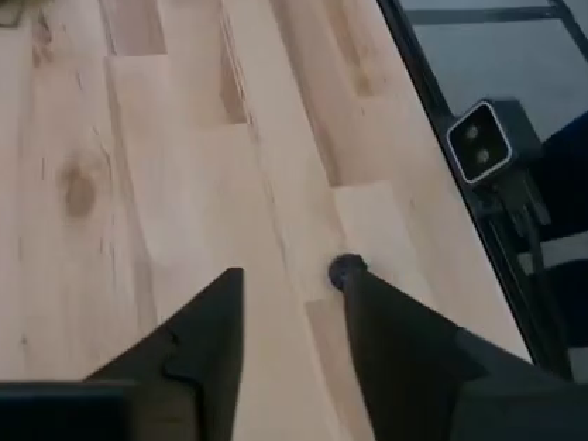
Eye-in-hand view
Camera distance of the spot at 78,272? 24.3 centimetres, roughly.
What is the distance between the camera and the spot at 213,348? Somewhere near 6.6 centimetres.
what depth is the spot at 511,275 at That's 31.1 centimetres.
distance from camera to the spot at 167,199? Estimated at 27.3 centimetres.
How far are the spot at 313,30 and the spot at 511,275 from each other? Looks like 22.9 centimetres.
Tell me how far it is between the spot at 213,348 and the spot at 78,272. Close to 20.7 centimetres.
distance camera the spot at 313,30 Its depth is about 35.6 centimetres.
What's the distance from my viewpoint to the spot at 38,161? That's 26.1 centimetres.
